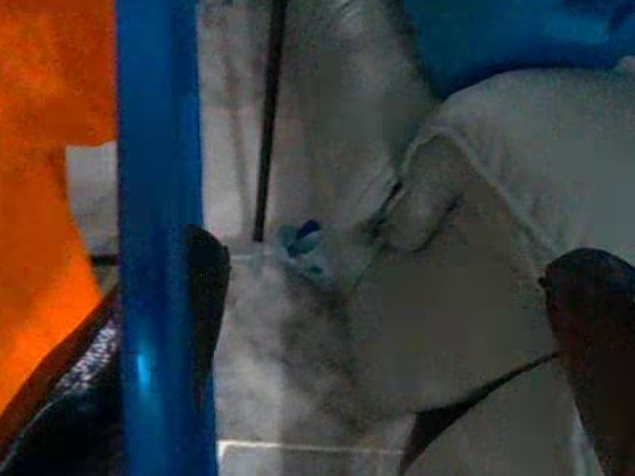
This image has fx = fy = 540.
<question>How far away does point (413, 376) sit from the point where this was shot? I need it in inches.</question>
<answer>22.3 inches</answer>
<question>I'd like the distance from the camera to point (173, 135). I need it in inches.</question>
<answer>2.7 inches</answer>
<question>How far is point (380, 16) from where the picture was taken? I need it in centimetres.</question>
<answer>56.9 centimetres</answer>
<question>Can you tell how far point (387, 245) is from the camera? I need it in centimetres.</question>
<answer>61.5 centimetres</answer>
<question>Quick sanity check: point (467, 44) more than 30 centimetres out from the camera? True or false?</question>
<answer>true</answer>
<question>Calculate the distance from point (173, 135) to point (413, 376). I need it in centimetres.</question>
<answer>53.8 centimetres</answer>
